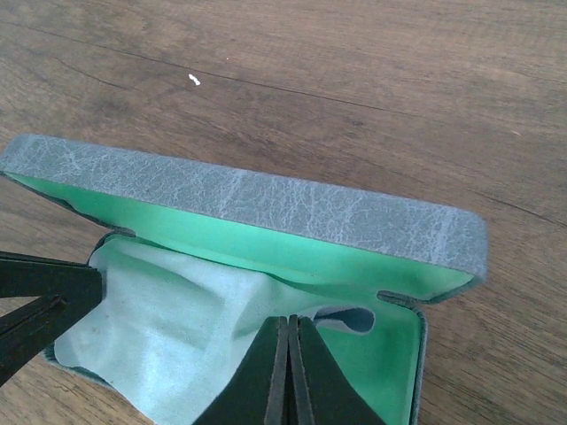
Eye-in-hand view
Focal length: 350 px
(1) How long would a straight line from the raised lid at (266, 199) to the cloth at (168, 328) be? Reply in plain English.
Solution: ~3.3 in
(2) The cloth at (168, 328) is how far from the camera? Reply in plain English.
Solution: Roughly 5.6 in.
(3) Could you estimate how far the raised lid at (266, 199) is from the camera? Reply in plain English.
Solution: Looks like 3.7 in.
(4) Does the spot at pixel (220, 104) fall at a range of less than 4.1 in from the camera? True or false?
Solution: false
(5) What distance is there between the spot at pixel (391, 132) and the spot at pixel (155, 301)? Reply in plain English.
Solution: 6.0 in
